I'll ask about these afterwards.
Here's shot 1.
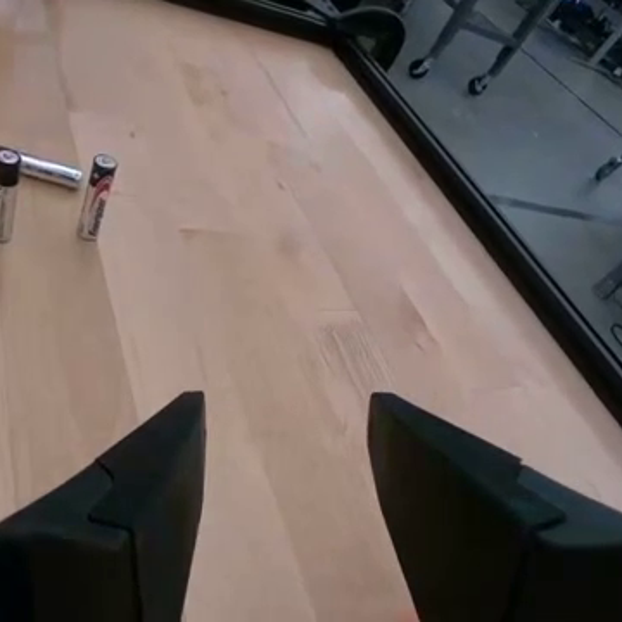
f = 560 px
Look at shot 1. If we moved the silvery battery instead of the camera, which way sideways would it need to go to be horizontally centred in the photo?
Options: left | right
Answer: right
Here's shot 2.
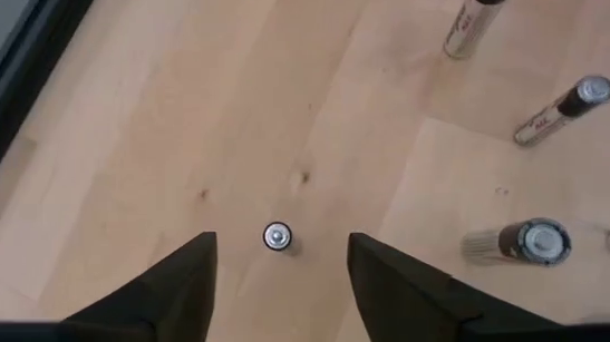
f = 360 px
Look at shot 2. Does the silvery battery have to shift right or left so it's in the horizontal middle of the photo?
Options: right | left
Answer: left
